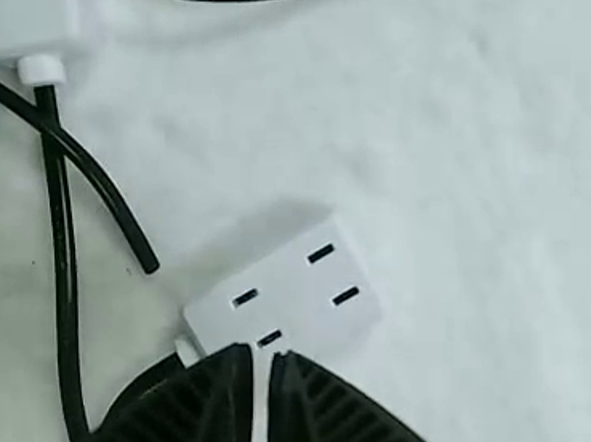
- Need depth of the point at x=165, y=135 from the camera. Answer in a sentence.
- Measured from the camera, the point at x=165, y=135 is 196 mm away.
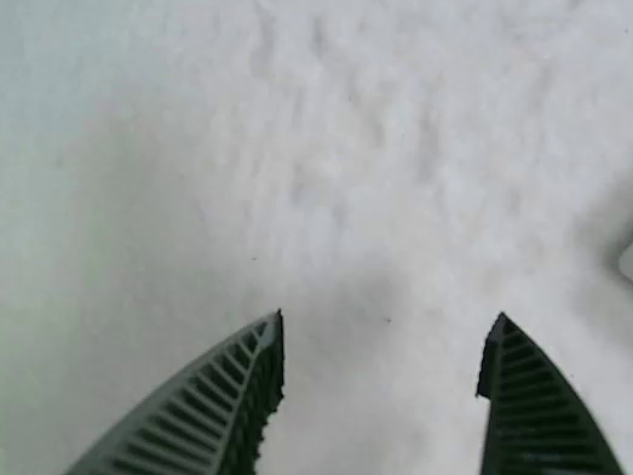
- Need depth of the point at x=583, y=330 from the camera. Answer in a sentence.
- Measured from the camera, the point at x=583, y=330 is 140 mm away.
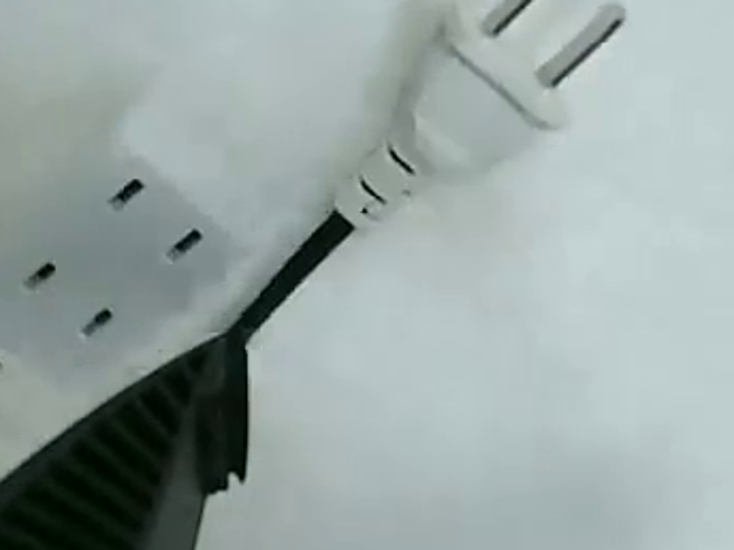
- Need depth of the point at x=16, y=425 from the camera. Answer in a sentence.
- Measured from the camera, the point at x=16, y=425 is 189 mm away.
